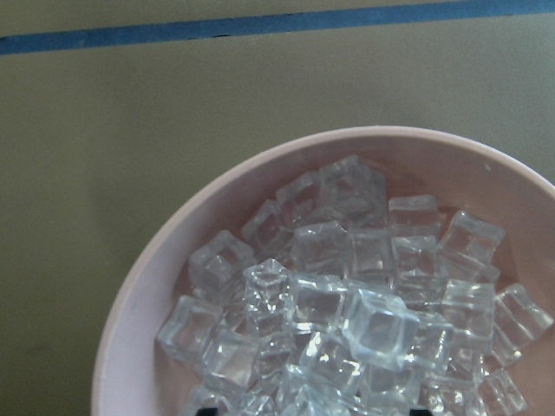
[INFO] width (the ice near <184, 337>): 21 mm
